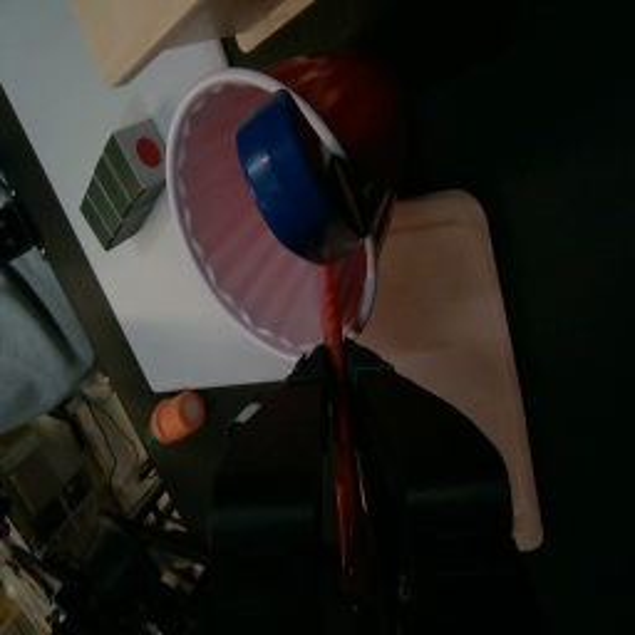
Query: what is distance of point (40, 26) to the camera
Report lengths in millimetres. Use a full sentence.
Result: Along the camera's viewing axis, point (40, 26) is 336 mm out.
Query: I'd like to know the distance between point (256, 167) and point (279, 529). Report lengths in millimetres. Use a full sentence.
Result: The straight-line distance between point (256, 167) and point (279, 529) is 73 mm.
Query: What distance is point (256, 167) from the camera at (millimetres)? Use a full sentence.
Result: Point (256, 167) appears at a camera distance of 109 mm.
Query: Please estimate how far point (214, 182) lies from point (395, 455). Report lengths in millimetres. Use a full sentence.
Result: Between point (214, 182) and point (395, 455), the distance is 156 mm.
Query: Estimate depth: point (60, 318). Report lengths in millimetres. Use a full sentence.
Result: The distance from the camera to point (60, 318) comes out to 796 mm.
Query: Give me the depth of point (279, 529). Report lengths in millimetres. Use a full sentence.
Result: Looking through the camera, point (279, 529) is about 71 mm away.
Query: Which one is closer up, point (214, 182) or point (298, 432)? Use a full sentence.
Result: The nearer to the camera, of point (214, 182) and point (298, 432), is point (298, 432).
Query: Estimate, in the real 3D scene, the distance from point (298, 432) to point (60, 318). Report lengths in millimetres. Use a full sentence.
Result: The straight-line distance between point (298, 432) and point (60, 318) is 888 mm.
